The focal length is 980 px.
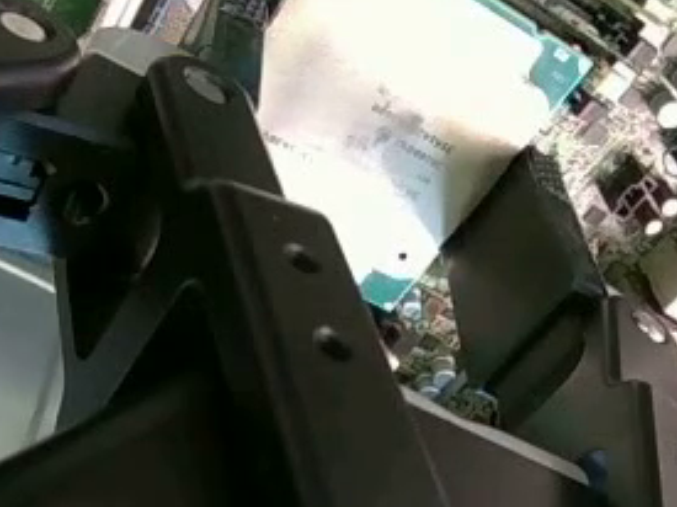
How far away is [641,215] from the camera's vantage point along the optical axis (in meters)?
0.31

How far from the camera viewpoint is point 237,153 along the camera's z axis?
0.11 m

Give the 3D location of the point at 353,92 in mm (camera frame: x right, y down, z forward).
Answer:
(2, -24, 150)

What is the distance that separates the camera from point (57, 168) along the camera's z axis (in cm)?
10.7

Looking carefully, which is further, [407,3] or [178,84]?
[407,3]

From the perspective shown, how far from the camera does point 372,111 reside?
5.99 inches

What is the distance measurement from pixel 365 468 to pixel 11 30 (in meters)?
0.06

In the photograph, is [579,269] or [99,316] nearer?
[99,316]

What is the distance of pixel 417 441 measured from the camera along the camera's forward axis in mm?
79

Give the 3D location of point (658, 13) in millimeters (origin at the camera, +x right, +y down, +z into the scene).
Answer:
(84, -63, 260)

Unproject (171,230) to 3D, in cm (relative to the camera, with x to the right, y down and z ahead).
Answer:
(-1.7, -0.2, 10.0)

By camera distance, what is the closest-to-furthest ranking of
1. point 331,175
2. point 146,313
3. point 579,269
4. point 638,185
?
1. point 146,313
2. point 579,269
3. point 331,175
4. point 638,185

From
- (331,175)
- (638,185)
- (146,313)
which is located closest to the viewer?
(146,313)

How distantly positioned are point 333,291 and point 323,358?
0.01 metres

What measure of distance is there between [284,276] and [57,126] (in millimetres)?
34

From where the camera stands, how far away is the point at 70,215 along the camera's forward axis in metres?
0.11

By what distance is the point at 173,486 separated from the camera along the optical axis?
7.3 cm

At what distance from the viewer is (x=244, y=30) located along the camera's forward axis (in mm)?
142

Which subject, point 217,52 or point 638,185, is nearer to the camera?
point 217,52

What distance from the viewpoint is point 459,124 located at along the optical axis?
15.4 centimetres

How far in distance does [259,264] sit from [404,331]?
0.772ft

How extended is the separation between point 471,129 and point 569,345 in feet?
0.13

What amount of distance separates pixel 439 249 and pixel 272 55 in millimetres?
45
